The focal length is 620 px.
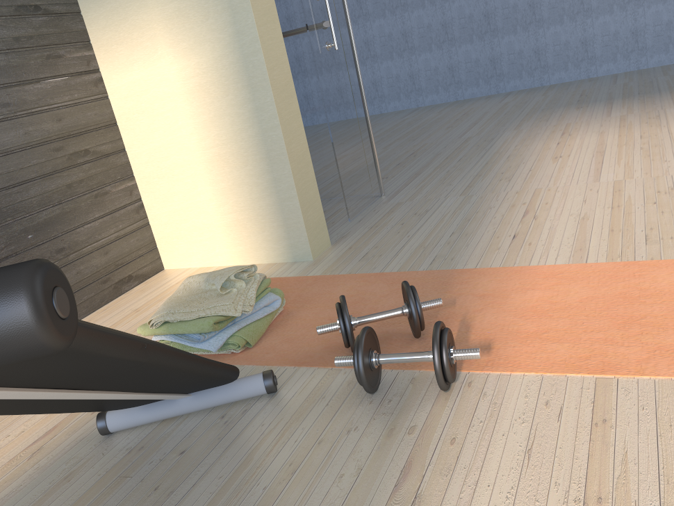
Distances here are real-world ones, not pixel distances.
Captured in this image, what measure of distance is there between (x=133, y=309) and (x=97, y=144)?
79 centimetres

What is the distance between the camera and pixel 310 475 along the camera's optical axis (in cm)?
136

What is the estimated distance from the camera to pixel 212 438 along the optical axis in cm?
159

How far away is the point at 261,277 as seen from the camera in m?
2.23

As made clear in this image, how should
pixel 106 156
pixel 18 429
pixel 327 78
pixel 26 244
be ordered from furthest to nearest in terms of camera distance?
pixel 327 78 → pixel 106 156 → pixel 26 244 → pixel 18 429

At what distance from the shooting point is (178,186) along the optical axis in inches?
116

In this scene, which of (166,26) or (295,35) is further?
(295,35)

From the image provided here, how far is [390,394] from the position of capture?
5.25 ft

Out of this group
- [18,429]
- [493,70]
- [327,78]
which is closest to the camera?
[18,429]

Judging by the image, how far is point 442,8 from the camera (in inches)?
282

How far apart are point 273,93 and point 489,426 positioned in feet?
5.59

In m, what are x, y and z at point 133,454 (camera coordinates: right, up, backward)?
(-0.53, -0.52, -1.60)

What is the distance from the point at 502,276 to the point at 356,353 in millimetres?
807

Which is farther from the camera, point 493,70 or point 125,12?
point 493,70

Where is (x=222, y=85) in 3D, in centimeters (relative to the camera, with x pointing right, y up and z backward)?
(-49, 72, -265)

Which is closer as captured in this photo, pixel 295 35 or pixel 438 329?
pixel 438 329

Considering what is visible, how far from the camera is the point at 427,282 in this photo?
2.25 meters

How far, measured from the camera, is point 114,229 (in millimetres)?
2911

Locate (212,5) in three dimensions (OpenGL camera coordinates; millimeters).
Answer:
(-511, 1012, -2533)

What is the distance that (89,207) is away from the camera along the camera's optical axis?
279 centimetres

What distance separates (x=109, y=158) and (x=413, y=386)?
198 cm

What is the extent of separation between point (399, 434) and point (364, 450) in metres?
0.09

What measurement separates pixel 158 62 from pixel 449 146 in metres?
2.60
